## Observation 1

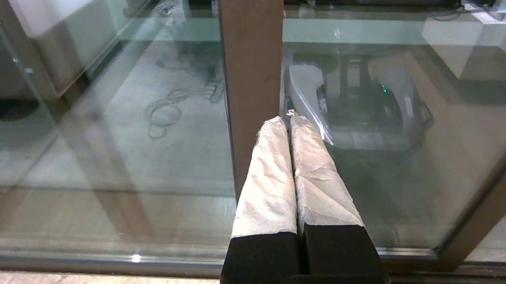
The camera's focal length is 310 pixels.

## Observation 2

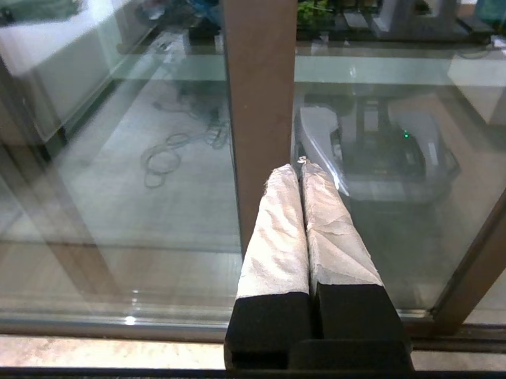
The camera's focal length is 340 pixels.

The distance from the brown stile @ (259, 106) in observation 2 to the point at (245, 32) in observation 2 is 6.5 cm.
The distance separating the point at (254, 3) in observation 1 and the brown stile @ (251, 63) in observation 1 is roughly 6.0 cm.
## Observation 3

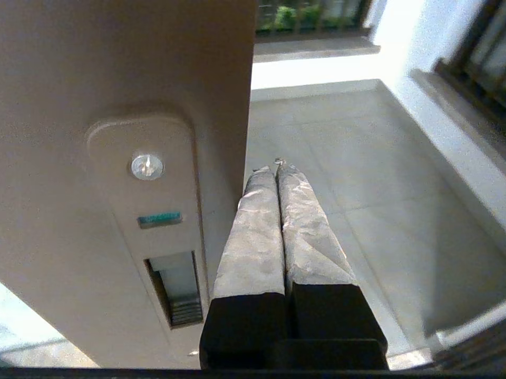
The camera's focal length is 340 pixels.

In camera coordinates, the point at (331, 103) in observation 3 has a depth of 187.0 cm.
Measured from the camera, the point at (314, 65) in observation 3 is 182.2 cm away.
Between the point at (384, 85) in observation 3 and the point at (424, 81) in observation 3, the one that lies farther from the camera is the point at (384, 85) in observation 3.
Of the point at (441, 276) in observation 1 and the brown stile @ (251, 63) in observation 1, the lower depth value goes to the brown stile @ (251, 63) in observation 1.
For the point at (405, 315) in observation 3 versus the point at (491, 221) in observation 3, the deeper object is the point at (491, 221) in observation 3.
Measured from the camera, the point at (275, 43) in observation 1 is 29.8 cm away.
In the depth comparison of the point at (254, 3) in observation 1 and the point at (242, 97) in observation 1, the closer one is the point at (254, 3) in observation 1.
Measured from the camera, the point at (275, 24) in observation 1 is 28.4 cm away.
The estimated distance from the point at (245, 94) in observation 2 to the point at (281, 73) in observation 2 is 3.7 cm.
